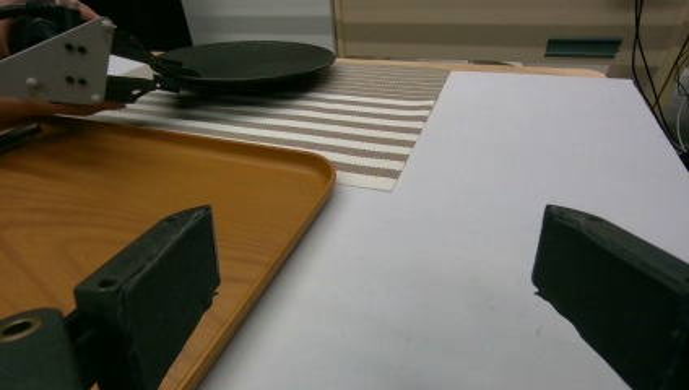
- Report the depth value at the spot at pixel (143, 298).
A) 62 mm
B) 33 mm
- A)
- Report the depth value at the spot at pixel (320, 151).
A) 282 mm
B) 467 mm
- A)
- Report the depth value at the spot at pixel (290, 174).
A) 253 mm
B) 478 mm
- A)
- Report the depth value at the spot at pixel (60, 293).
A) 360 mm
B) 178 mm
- B)
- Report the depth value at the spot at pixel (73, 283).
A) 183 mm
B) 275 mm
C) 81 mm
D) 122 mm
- A)
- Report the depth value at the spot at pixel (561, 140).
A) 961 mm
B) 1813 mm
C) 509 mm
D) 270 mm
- D)
